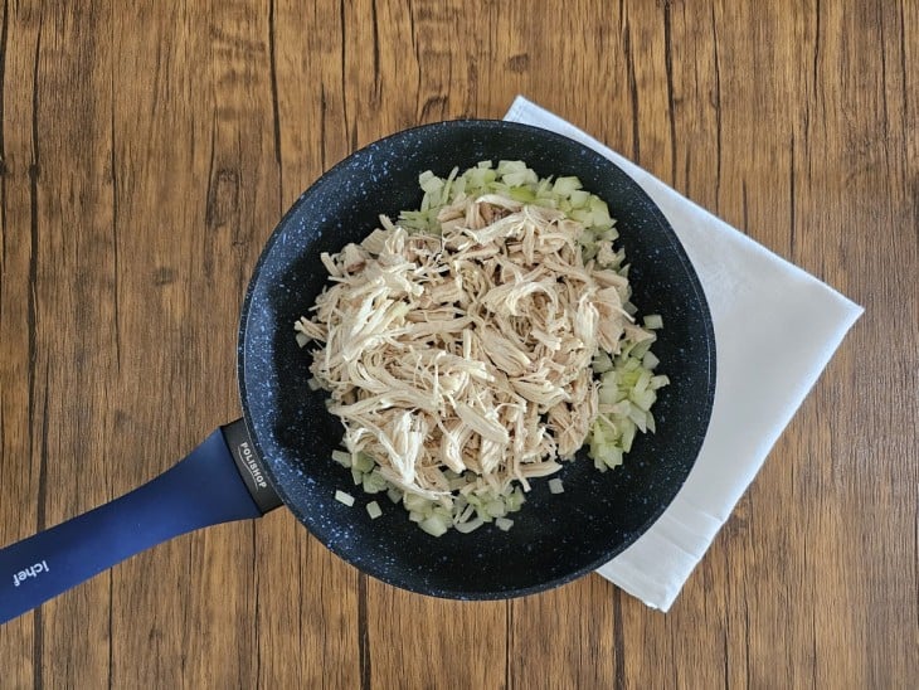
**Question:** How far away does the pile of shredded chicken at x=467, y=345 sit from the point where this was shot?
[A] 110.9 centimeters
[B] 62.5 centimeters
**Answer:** B

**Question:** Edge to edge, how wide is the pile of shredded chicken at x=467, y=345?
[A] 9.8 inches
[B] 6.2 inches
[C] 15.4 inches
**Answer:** B

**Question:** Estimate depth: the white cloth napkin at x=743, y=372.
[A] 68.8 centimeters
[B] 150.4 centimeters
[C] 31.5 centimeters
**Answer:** A

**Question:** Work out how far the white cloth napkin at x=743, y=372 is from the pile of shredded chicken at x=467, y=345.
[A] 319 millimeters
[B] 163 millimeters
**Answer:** B

